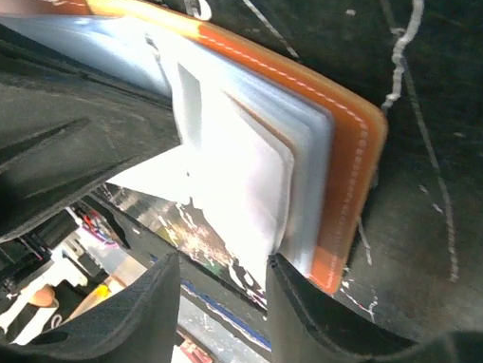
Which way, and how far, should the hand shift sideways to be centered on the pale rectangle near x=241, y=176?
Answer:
right by 0.7 cm
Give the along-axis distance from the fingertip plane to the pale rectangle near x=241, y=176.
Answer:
1.4 cm
